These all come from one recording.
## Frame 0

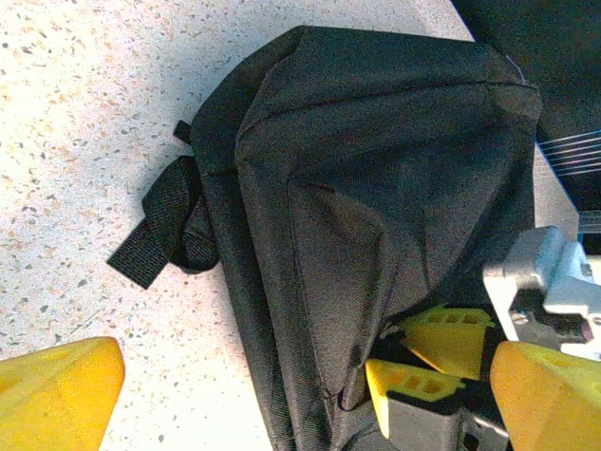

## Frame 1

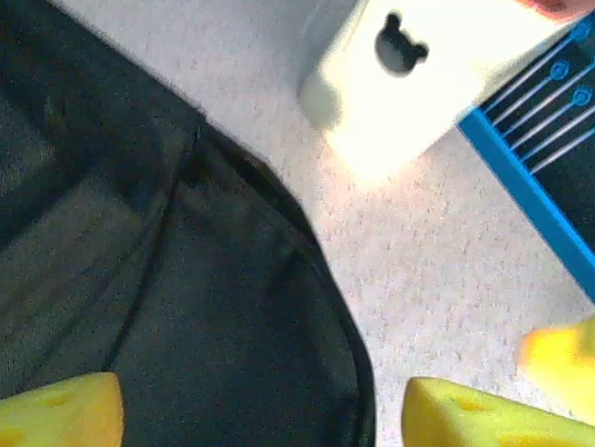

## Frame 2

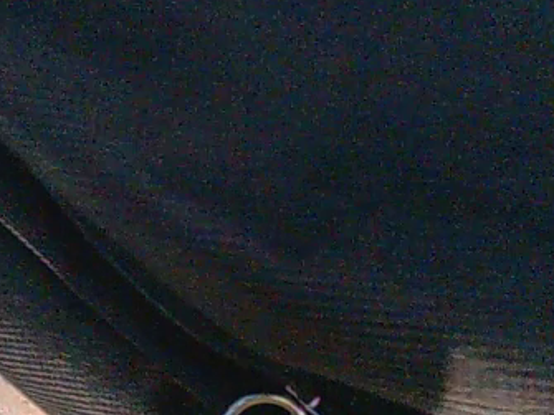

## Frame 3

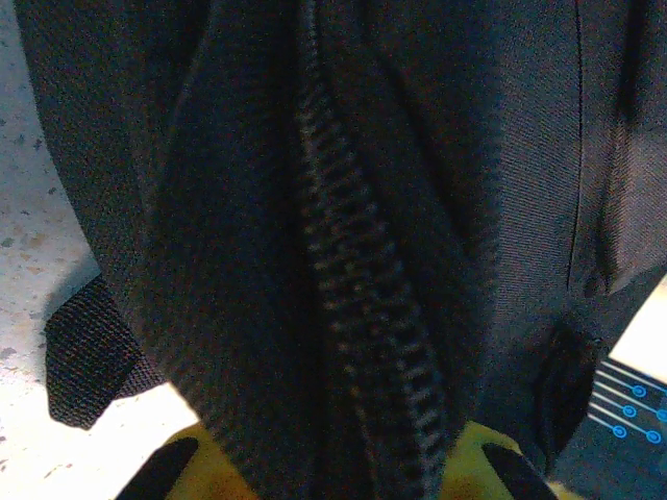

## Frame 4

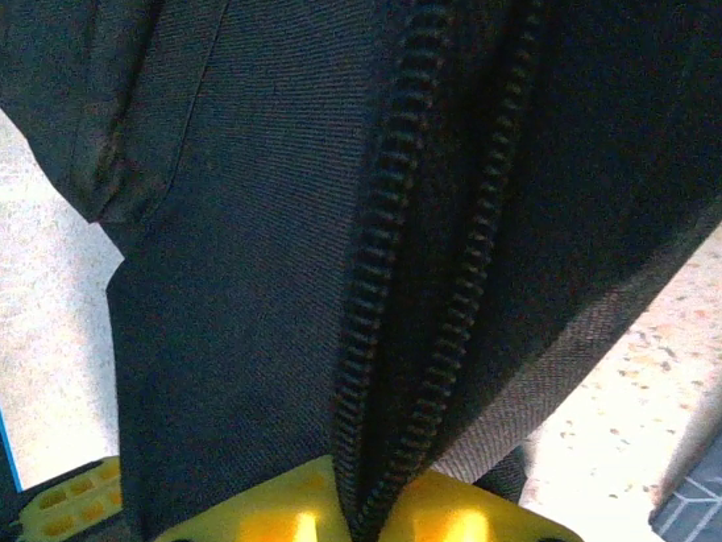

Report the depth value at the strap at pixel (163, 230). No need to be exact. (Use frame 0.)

That's 194mm.

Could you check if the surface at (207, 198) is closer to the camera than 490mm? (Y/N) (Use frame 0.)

Y

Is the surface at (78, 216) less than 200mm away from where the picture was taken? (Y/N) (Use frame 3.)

Y

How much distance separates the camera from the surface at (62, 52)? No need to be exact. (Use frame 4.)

Maybe 241mm.

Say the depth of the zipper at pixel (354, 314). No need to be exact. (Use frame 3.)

It's about 54mm away.

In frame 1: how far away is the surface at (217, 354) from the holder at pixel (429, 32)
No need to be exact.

I'd say 266mm.

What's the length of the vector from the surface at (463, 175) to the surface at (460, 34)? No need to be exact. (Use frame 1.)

I'd say 224mm.

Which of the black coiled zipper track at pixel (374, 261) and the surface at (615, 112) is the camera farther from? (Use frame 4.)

The more distant is the surface at (615, 112).

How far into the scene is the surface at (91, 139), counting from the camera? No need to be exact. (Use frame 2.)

The depth is 103mm.

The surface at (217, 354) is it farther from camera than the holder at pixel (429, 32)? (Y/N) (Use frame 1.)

N

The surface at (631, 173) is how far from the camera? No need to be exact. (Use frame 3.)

Roughly 190mm from the viewpoint.

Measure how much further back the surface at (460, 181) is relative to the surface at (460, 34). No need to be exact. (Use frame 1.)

About 191mm.

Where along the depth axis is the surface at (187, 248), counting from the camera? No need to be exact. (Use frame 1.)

Depth: 298mm.

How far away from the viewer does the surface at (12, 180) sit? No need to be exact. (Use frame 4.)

Depth: 445mm.

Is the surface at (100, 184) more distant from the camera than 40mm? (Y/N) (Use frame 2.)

Y

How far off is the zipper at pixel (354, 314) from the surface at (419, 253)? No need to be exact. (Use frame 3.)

roughly 12mm

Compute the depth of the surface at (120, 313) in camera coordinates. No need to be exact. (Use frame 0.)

It's 193mm away.

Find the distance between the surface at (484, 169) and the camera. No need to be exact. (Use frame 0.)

It's roughly 263mm from the lens.

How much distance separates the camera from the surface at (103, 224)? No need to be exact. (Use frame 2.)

About 104mm from the camera.

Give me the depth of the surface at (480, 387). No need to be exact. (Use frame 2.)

I'd say 89mm.

